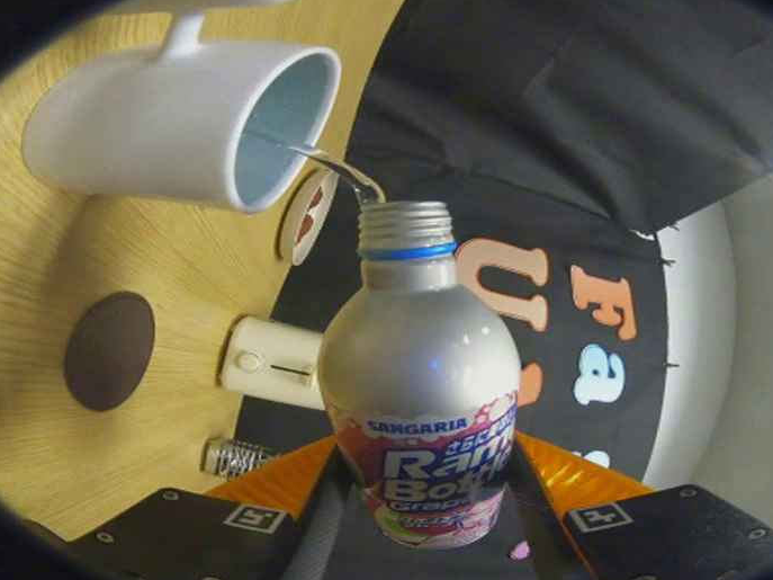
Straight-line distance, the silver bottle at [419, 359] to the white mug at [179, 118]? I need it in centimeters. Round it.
About 9 centimetres.
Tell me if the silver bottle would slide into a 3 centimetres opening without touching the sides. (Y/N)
N.
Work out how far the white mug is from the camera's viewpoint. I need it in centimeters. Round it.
About 6 centimetres.
